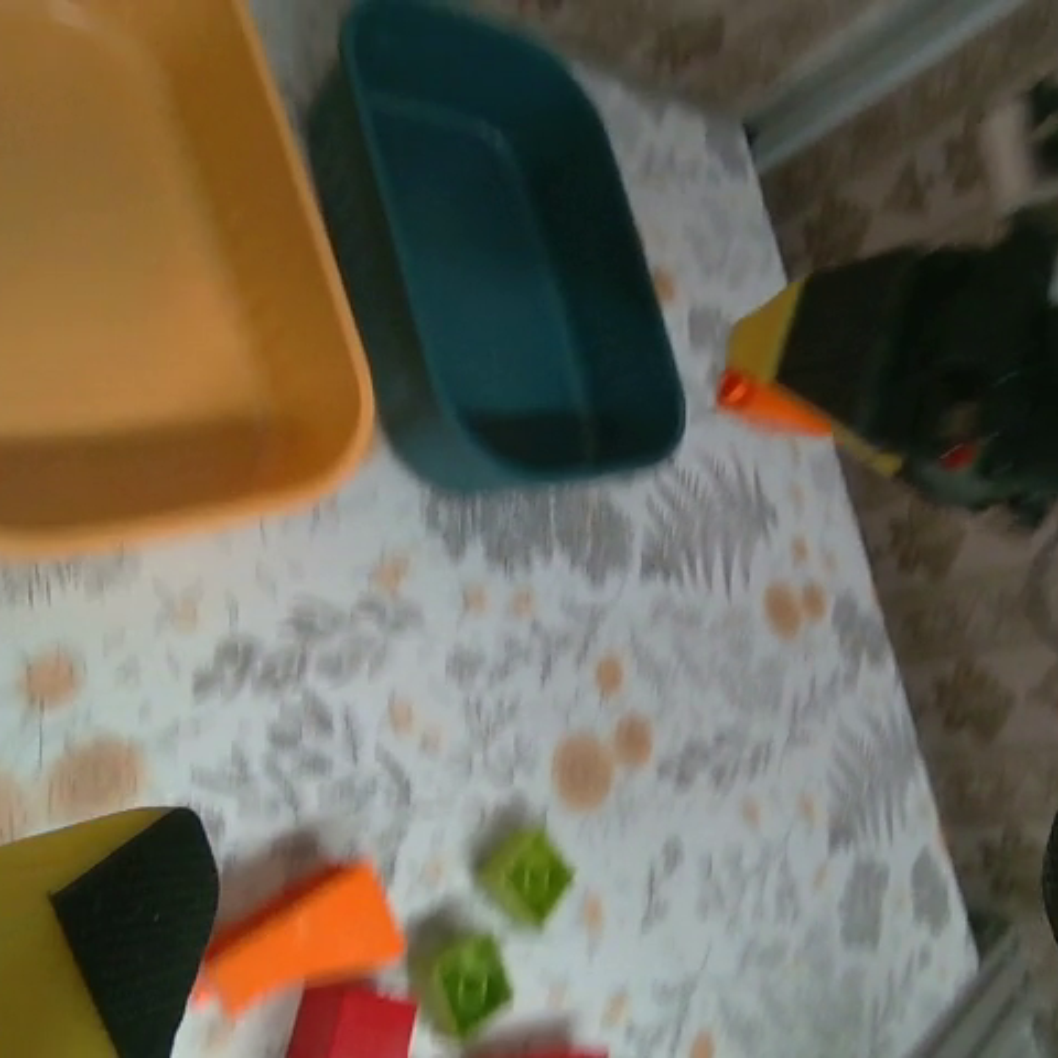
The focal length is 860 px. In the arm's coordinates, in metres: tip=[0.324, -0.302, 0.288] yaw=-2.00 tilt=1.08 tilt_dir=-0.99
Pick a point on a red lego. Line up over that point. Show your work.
Red lego: pixel (344, 1019)
Going straight down, the gripper lands at: (36, 877)
Gap right in the image ≈ 0.097 m
Gap up in the image ≈ -0.047 m
Image right, in the arm's axes = (cos(yaw), sin(yaw)) = (cos(-2.00), sin(-2.00)) = (-0.416, -0.909)
Image up, in the arm's axes = (-sin(yaw), cos(yaw)) = (0.909, -0.416)
Move = gap right · image right + gap up · image up = 0.097 · (-0.416, -0.909) + (-0.047) · (0.909, -0.416) = (-0.083, -0.069) m
Target = tip + move = (0.324, -0.302) + (-0.083, -0.069) = (0.241, -0.371) m
Length of the move = √((-0.083)² + (-0.069)²) = 0.108 m
Lined up before the move (within 0.02 m)? 0.108 ≥ 0.02, so no
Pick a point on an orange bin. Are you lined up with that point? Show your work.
Orange bin: pixel (128, 351)
Going straight down, the gripper lands at: (36, 877)
Gap right in the image ≈ -0.011 m, after correcting for the viewing angle (in raw pixels, the point is right of the landing spot)
Gap up in the image ≈ 0.189 m
Image right, in the arm's axes = (cos(yaw), sin(yaw)) = (cos(-2.00), sin(-2.00)) = (-0.416, -0.909)
Image up, in the arm's axes = (-sin(yaw), cos(yaw)) = (0.909, -0.416)
Move = gap right · image right + gap up · image up = -0.011 · (-0.416, -0.909) + 0.189 · (0.909, -0.416) = (0.176, -0.069) m
Target = tip + move = (0.324, -0.302) + (0.176, -0.069) = (0.500, -0.371) m
Length of the move = √(0.176² + (-0.069)²) = 0.189 m
Lined up (within 0.02 m)? 0.189 ≥ 0.02, so no
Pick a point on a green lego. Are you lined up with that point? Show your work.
Green lego: pixel (525, 876)
Going straight down, the gripper lands at: (36, 877)
Gap right in the image ≈ 0.182 m
Gap up in the image ≈ 0.000 m
Image right, in the arm's axes = (cos(yaw), sin(yaw)) = (cos(-2.00), sin(-2.00)) = (-0.416, -0.909)
Image up, in the arm's axes = (-sin(yaw), cos(yaw)) = (0.909, -0.416)
Move = gap right · image right + gap up · image up = 0.182 · (-0.416, -0.909) + 0.000 · (0.909, -0.416) = (-0.076, -0.165) m
Target = tip + move = (0.324, -0.302) + (-0.076, -0.165) = (0.248, -0.467) m
Length of the move = √((-0.076)² + (-0.165)²) = 0.182 m
Lined up (within 0.02 m)? 0.182 ≥ 0.02, so no
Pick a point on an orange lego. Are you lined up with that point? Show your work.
Orange lego: pixel (329, 931)
Going straight down, the gripper lands at: (36, 877)
Gap right in the image ≈ 0.088 m
Gap up in the image ≈ -0.018 m
Image right, in the arm's axes = (cos(yaw), sin(yaw)) = (cos(-2.00), sin(-2.00)) = (-0.416, -0.909)
Image up, in the arm's axes = (-sin(yaw), cos(yaw)) = (0.909, -0.416)
Move = gap right · image right + gap up · image up = 0.088 · (-0.416, -0.909) + (-0.018) · (0.909, -0.416) = (-0.053, -0.073) m
Target = tip + move = (0.324, -0.302) + (-0.053, -0.073) = (0.271, -0.375) m
Length of the move = √((-0.053)² + (-0.073)²) = 0.090 m
Lined up (within 0.02 m)? 0.090 ≥ 0.02, so no
